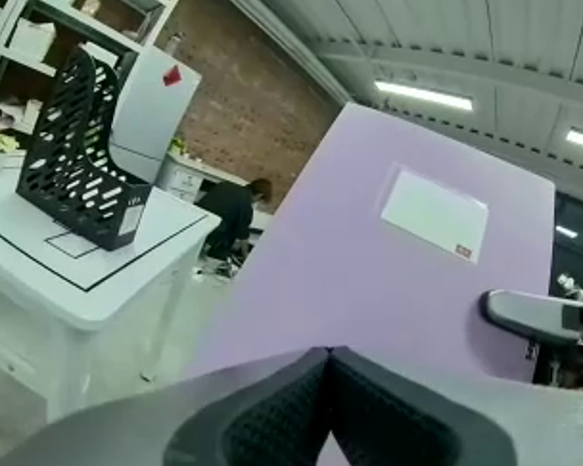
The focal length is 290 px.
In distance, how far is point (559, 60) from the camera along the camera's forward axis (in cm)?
161.8

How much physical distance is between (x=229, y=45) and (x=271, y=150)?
1.608 meters

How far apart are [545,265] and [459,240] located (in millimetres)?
90

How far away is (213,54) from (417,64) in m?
2.310

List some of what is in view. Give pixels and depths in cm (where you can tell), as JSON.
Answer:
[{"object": "folder", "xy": [380, 244]}, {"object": "file holder", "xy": [85, 156], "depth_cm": 47.6}]

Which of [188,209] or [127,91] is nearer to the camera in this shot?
[188,209]

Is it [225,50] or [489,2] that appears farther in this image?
[225,50]

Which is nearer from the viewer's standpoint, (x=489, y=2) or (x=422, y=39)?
(x=489, y=2)

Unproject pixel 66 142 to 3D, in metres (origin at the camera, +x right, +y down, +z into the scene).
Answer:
(-0.434, -0.162, 0.473)

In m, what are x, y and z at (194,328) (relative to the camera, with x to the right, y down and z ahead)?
(-0.613, 0.606, 1.780)

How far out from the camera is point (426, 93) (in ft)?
9.373

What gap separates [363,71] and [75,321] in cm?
443.7

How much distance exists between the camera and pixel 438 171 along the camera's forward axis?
9.68 inches

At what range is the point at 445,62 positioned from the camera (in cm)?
246.7

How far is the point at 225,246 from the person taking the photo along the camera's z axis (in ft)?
9.066

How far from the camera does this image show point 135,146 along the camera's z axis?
2321mm

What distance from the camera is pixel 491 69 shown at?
2.177 meters

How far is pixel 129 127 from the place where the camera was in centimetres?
220.6
